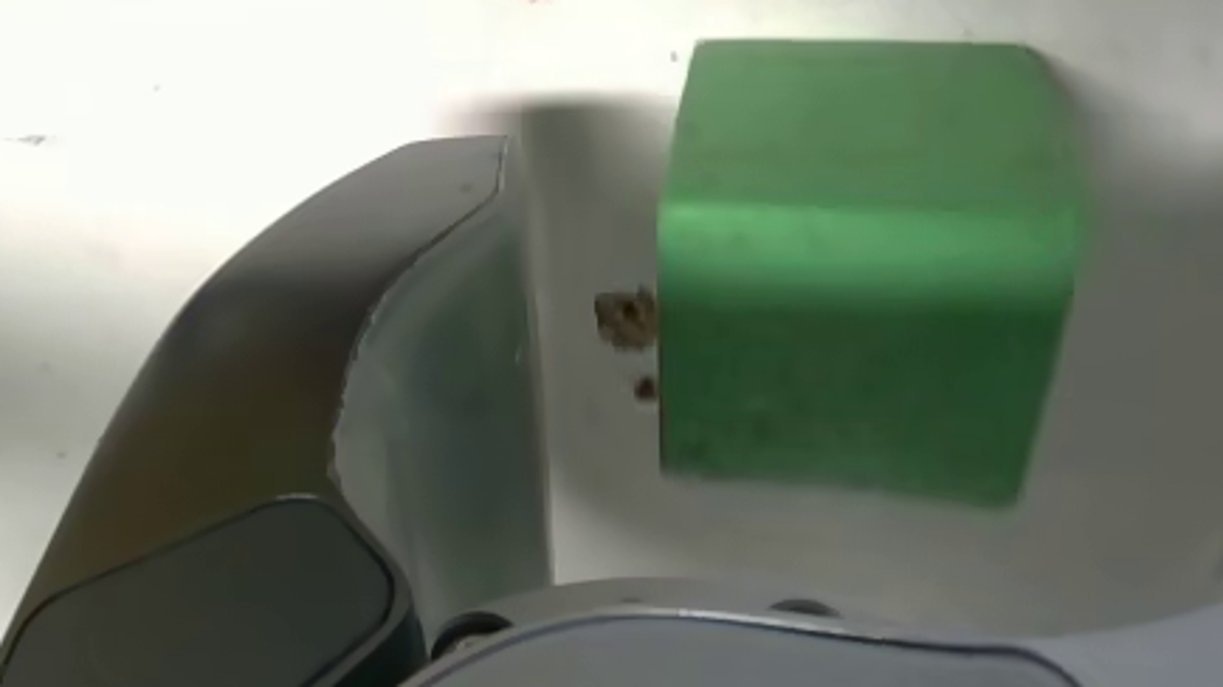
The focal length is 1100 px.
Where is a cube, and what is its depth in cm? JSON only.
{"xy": [874, 268], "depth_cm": 10.7}
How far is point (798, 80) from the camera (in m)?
0.129
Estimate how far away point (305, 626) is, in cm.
6.7
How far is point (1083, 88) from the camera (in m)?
0.133
